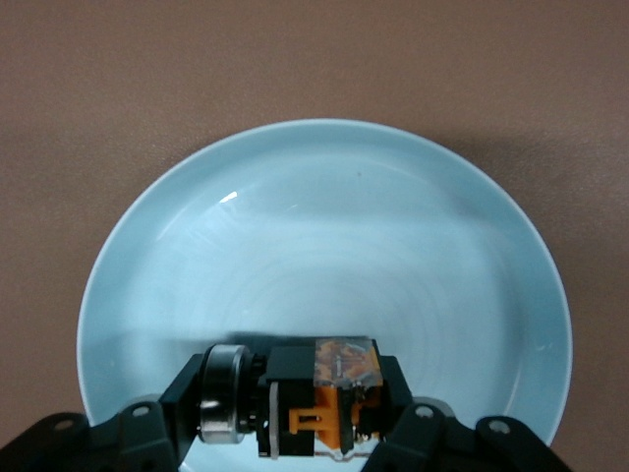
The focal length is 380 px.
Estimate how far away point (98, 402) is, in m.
0.147
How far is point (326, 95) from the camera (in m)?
0.146
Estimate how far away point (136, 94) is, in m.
0.146
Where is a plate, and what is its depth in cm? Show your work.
Location: (307, 226)
Opposite edges: (93, 266), (561, 286)
Apparent size = sqrt((561 - 93)^2 + (286 - 266)^2) = 468 px
Actual size: about 17.0 cm
Distance = focal length * actual size / apparent size = 380 * 17.0 / 468 = 13.8 cm
